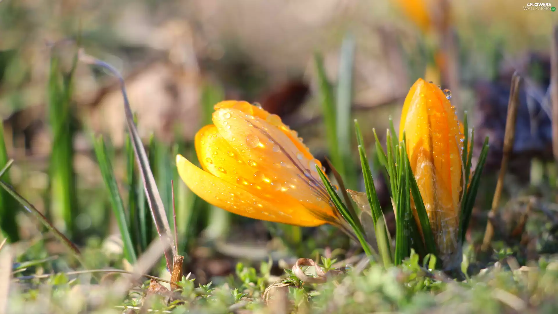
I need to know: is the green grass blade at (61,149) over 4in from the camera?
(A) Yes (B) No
A
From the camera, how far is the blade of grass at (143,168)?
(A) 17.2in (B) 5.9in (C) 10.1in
B
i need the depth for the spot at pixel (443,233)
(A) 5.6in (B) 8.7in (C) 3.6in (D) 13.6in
A
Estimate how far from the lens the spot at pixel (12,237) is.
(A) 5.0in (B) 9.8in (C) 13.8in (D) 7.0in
D
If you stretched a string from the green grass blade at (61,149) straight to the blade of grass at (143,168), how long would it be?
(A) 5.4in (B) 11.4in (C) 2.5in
C
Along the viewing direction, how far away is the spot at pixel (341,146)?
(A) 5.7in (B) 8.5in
B
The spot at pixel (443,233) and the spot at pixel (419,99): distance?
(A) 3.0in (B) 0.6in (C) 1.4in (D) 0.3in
C
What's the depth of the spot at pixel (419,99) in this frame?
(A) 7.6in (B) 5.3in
B
